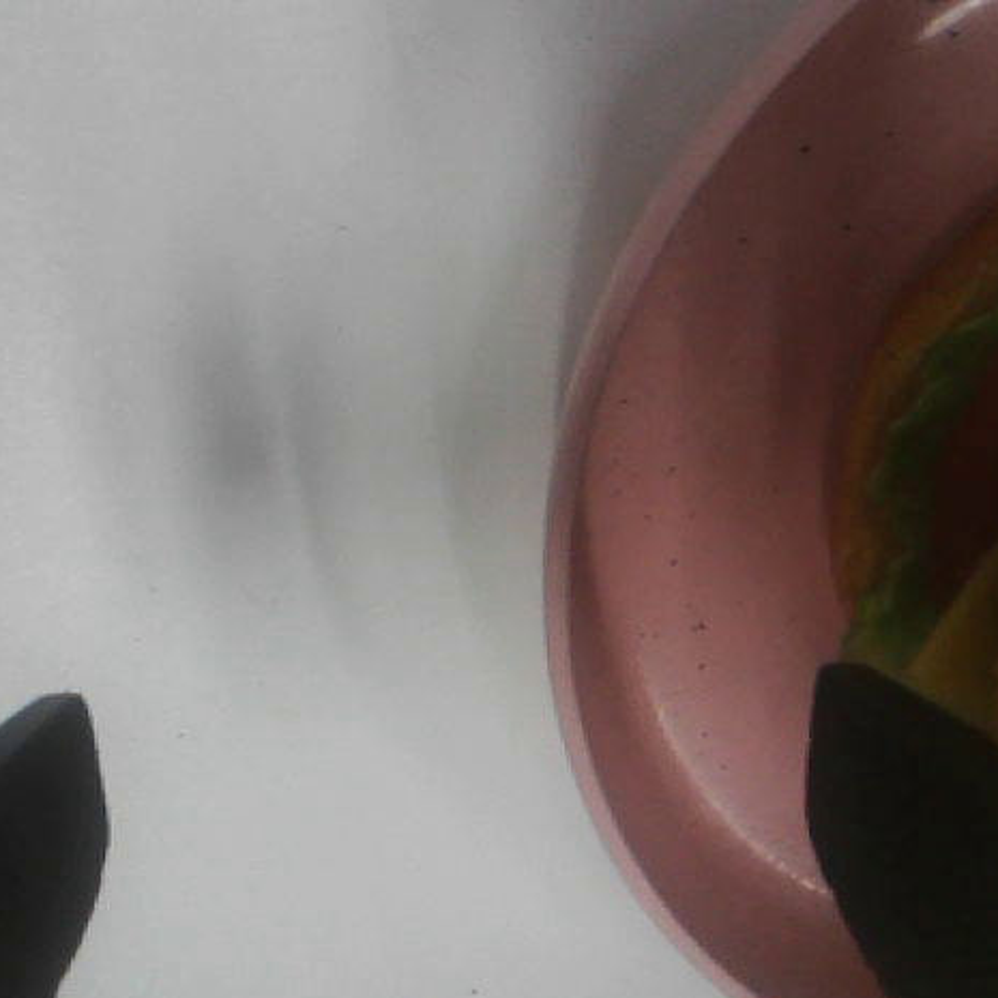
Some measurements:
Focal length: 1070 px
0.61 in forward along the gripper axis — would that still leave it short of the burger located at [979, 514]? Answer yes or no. Yes
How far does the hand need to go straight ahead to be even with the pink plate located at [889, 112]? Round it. Close to 6 cm.
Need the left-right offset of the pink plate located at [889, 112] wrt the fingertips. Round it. 7 cm right, approximately.
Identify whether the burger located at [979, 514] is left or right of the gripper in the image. Easy: right.
